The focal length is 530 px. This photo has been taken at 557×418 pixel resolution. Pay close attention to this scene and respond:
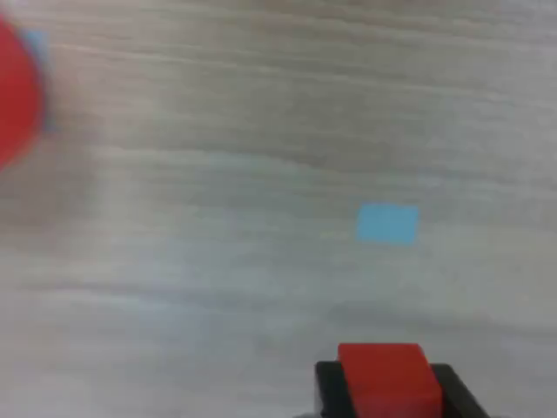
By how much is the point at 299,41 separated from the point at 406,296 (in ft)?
0.439

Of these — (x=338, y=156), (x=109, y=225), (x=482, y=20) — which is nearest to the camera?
(x=482, y=20)

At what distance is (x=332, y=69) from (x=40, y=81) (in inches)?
4.89

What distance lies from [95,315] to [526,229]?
0.713 feet

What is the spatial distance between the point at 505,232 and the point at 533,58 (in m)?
0.078

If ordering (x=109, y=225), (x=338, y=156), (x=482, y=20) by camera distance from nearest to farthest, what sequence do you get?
(x=482, y=20) → (x=338, y=156) → (x=109, y=225)

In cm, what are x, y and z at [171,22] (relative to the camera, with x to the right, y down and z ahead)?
(-4.3, -7.7, 21.8)

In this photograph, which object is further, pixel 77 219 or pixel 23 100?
pixel 77 219

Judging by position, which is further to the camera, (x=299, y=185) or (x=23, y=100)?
(x=299, y=185)

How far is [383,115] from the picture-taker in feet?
0.753

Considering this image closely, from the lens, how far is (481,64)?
8.62 inches

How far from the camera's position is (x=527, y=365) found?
0.278 m

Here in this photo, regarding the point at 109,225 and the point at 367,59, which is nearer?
the point at 367,59

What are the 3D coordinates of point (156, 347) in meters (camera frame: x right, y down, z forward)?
(-0.065, 0.073, 0.286)

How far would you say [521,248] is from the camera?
0.828 ft

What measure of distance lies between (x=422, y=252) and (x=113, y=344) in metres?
0.168

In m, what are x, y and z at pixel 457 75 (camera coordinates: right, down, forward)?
(0.074, -0.056, 0.221)

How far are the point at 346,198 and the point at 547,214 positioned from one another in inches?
3.59

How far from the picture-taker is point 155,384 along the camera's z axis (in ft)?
0.973

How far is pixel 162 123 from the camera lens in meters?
0.236

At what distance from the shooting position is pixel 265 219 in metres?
0.253

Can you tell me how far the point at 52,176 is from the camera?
0.816 ft

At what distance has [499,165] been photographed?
0.775 ft
